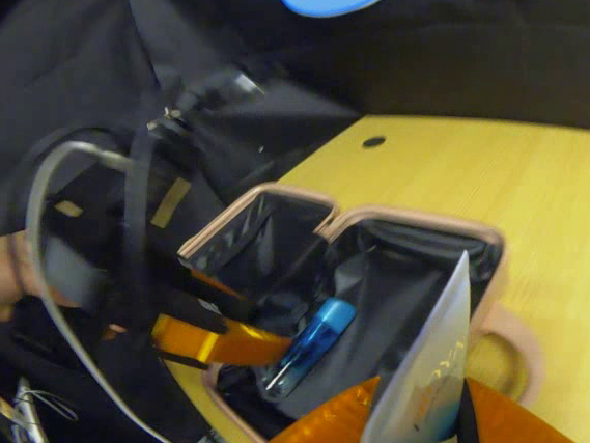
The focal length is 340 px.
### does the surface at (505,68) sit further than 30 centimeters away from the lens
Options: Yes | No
Yes

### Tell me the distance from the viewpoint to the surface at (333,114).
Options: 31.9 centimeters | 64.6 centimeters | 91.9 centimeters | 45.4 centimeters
91.9 centimeters

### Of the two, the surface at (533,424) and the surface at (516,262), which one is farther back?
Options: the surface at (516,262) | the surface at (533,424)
the surface at (516,262)

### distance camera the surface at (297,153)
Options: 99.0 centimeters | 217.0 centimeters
99.0 centimeters

